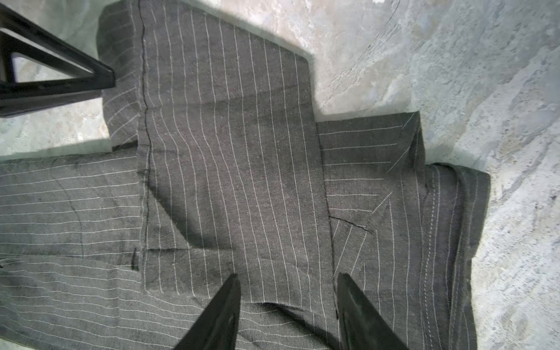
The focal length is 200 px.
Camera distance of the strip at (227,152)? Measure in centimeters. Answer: 18.4 centimeters
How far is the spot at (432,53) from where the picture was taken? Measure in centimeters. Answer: 15.0 centimeters
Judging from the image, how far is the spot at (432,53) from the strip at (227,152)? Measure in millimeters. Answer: 183 millimeters
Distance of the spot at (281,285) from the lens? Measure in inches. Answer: 7.7 inches
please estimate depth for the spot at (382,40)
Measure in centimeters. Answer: 15.5 centimeters
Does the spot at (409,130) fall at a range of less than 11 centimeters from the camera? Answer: No
